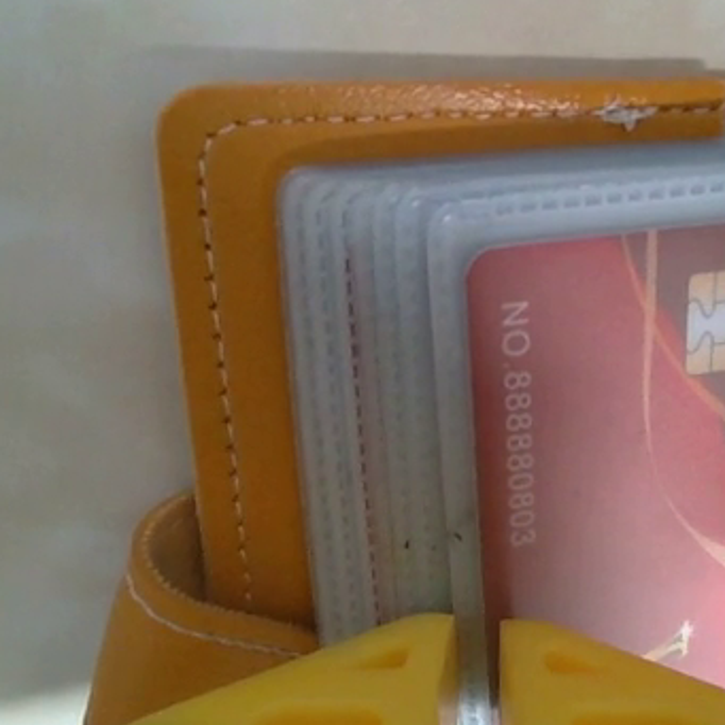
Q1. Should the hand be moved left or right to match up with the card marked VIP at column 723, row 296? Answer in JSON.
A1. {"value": "right"}

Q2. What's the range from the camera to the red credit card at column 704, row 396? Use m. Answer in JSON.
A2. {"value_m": 0.087}

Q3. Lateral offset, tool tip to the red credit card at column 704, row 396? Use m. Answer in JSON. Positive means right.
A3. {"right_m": 0.023}

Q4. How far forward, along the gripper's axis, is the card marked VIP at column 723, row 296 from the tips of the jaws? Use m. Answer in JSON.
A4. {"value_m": 0.009}

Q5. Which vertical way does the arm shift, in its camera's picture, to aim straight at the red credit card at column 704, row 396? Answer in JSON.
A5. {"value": "up"}

